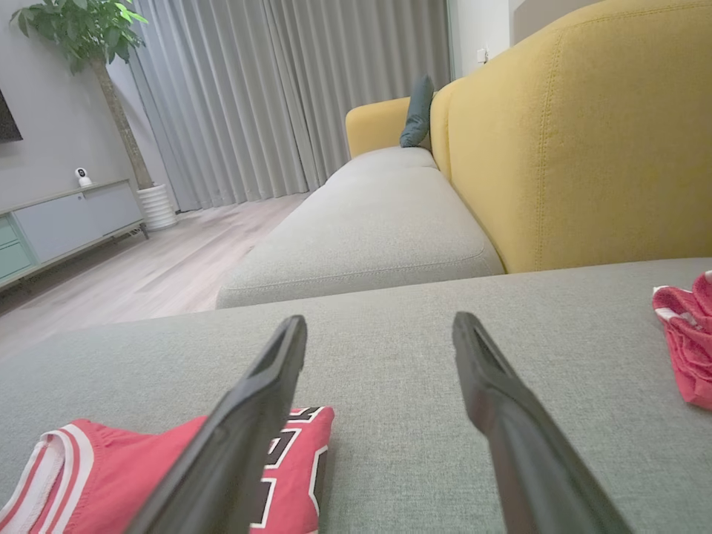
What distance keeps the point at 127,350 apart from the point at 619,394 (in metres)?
0.501

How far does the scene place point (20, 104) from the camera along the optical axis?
254.4 cm

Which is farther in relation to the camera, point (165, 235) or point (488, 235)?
point (165, 235)

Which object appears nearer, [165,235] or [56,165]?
[56,165]

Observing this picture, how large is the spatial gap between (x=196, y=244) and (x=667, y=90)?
2703 mm

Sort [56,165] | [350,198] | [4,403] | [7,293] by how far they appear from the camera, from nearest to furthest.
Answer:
[4,403] < [350,198] < [7,293] < [56,165]

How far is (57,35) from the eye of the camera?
2.821 metres

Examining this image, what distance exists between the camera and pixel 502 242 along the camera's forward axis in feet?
2.221

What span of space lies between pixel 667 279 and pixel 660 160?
8.07 inches

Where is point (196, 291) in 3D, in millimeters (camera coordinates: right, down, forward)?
(-738, 118, 1729)

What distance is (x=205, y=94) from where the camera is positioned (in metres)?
3.817

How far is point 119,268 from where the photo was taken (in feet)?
7.938

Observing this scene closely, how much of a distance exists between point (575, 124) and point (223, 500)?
0.574m

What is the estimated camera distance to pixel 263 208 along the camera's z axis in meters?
3.546

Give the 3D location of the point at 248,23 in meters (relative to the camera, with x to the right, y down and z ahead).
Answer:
(-0.977, -2.225, 3.529)

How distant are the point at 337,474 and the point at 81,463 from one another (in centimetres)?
16.6

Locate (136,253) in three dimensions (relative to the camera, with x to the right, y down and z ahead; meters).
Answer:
(-1.634, -0.098, 2.801)

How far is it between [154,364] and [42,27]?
11.884ft

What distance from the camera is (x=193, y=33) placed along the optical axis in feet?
11.908

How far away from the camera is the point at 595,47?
456mm

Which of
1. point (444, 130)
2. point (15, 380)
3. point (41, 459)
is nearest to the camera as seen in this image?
point (41, 459)

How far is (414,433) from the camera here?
23.3cm

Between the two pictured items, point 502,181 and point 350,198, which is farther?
point 350,198
